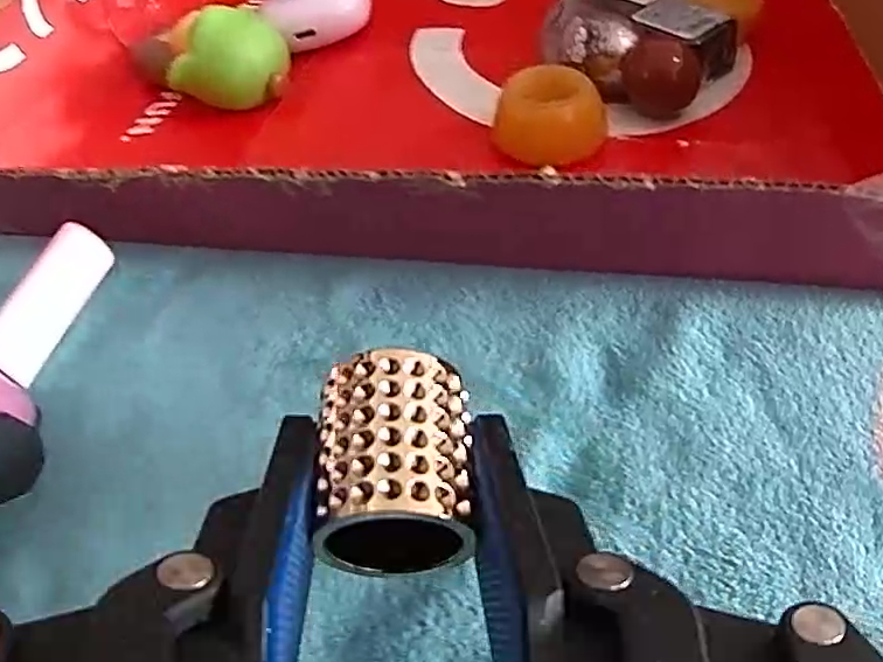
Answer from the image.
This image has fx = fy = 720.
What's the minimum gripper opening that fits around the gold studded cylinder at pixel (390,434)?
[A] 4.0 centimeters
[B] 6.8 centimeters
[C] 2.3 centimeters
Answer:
C
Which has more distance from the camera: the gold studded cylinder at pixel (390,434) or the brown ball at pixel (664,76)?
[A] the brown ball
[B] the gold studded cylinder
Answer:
A
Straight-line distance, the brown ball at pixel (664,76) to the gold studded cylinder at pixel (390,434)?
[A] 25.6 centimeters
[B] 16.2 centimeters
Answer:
B
